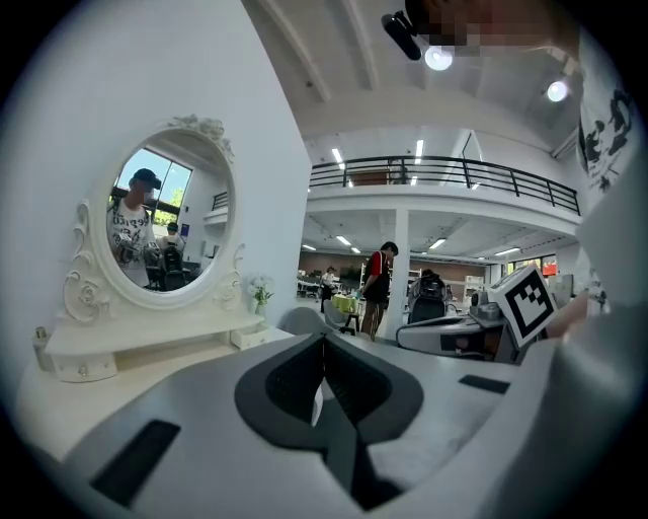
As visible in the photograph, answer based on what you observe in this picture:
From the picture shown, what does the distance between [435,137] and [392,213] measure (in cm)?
286.0

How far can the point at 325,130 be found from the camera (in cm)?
357.7

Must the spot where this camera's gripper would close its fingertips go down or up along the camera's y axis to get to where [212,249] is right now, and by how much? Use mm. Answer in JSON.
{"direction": "up", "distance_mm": 90}

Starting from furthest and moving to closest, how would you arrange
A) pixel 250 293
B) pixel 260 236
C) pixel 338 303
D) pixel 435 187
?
pixel 338 303
pixel 435 187
pixel 260 236
pixel 250 293

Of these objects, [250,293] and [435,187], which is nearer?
[250,293]

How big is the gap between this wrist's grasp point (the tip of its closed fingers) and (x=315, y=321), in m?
1.14

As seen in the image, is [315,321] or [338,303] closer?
[315,321]

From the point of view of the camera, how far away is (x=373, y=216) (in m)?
3.33

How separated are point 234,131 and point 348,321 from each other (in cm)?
189.1

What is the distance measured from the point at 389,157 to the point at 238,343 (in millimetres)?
4238

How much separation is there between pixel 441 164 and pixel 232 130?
4493 mm

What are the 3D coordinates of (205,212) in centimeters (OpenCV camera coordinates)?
(-46.4, -18.3, 50.0)

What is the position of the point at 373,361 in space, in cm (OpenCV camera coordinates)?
(2.5, 5.2, 6.8)

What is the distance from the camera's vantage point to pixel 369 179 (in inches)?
118.36

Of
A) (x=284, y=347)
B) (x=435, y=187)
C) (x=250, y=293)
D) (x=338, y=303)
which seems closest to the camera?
(x=284, y=347)

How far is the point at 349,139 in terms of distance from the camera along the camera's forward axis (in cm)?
368.5

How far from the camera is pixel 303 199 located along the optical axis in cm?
120.8

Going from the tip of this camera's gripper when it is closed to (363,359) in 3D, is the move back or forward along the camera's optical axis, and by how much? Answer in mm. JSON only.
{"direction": "back", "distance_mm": 40}

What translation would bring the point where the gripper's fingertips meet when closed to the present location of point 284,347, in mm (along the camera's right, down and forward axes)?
(-32, 1, -25)

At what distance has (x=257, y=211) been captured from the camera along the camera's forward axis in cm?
74.5

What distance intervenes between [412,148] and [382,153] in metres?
0.90

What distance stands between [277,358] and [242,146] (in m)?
0.84

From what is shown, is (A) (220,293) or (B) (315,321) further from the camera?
(B) (315,321)

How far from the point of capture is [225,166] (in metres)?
0.51

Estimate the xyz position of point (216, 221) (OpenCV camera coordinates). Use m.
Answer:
(-0.443, -0.155, 0.549)

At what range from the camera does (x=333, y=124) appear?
11.154 feet

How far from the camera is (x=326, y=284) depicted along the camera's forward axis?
5.44 metres
